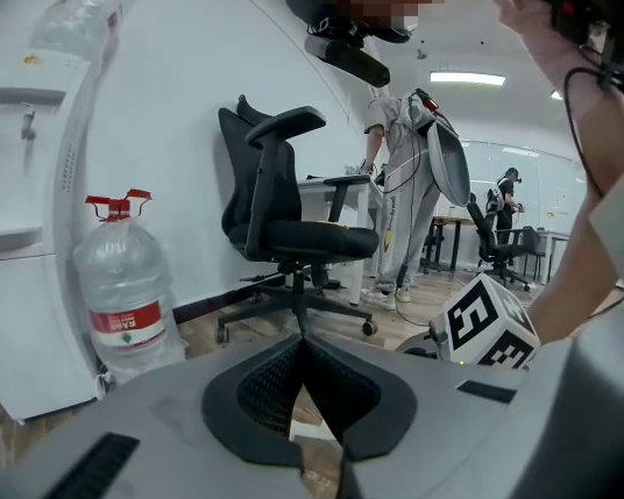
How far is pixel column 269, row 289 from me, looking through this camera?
855 millimetres.

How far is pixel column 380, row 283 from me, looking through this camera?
1004 millimetres.

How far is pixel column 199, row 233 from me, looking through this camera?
681 millimetres.

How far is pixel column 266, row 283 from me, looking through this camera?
1093 millimetres.

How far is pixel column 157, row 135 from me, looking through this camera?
442 millimetres.

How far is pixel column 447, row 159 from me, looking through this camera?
721 millimetres.

